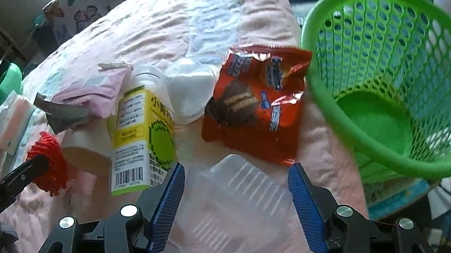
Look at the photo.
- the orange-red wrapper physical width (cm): 7.8
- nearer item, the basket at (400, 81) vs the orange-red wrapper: orange-red wrapper
